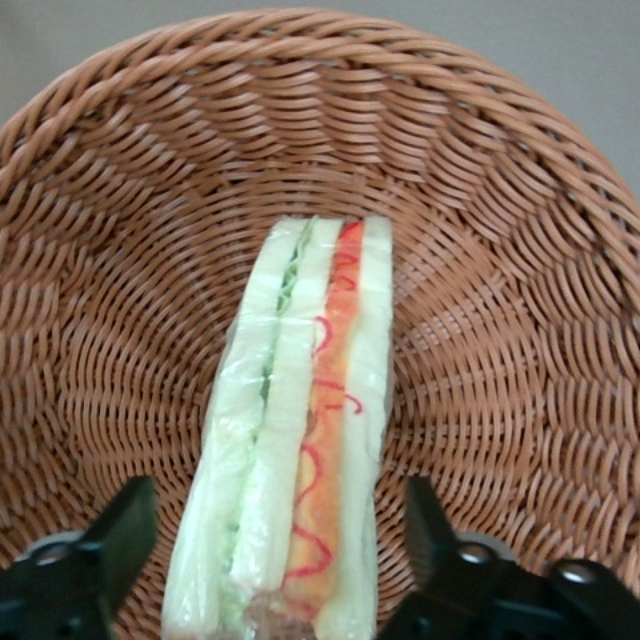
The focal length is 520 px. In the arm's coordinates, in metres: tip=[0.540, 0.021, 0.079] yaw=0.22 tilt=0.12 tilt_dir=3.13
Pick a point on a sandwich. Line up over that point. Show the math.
Sandwich: pixel (299, 440)
Going straight down, the gripper lands at: (283, 492)
Gap right in the picture ≈ 0.009 m
Gap up in the picture ≈ 0.027 m
Picture right, in the arm's axes = (cos(yaw), sin(yaw)) = (cos(0.22), sin(0.22)) = (0.976, 0.218)
Picture up, in the arm's axes = (-sin(yaw), cos(yaw)) = (-0.218, 0.976)
Move = gap right × picture right + gap up × picture up = 0.009 × (0.976, 0.218) + 0.027 × (-0.218, 0.976) = (0.003, 0.028) m
New position = tip + move = (0.540, 0.021) + (0.003, 0.028) = (0.543, 0.049) m
Distance to move = √(0.003² + 0.028²) = 0.028 m
Lined up before moving (within 0.02 m)? 0.028 ≥ 0.02, so no
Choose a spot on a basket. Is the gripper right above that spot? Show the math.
Basket: pixel (52, 307)
Going straight down, the gripper lands at: (283, 492)
Gap right in the picture ≈ -0.114 m
Gap up in the picture ≈ 0.053 m
Picture right, in the arm's axes = (cos(yaw), sin(yaw)) = (cos(0.22), sin(0.22)) = (0.976, 0.218)
Picture up, in the arm's axes = (-sin(yaw), cos(yaw)) = (-0.218, 0.976)
Move = gap right × picture right + gap up × picture up = -0.114 × (0.976, 0.218) + 0.053 × (-0.218, 0.976) = (-0.123, 0.027) m
New position = tip + move = (0.540, 0.021) + (-0.123, 0.027) = (0.417, 0.048) m
Distance to move = √((-0.123)² + 0.027²) = 0.126 m
Lined up (within 0.02 m)? 0.126 ≥ 0.02, so no
